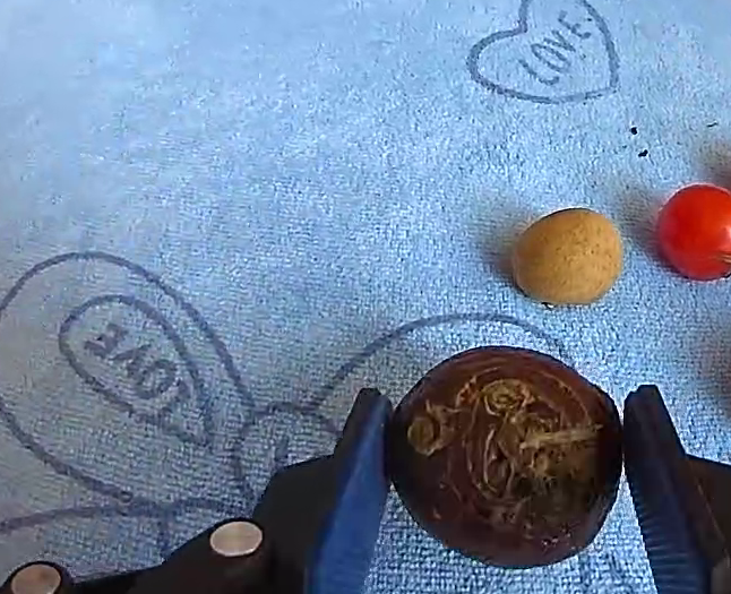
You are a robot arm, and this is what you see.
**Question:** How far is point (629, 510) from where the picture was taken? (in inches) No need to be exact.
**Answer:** 6 inches.

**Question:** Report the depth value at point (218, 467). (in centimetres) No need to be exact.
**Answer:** 15 centimetres.

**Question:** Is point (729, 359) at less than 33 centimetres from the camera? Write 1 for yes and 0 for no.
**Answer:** 1

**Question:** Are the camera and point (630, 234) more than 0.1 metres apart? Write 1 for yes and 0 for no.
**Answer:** 1

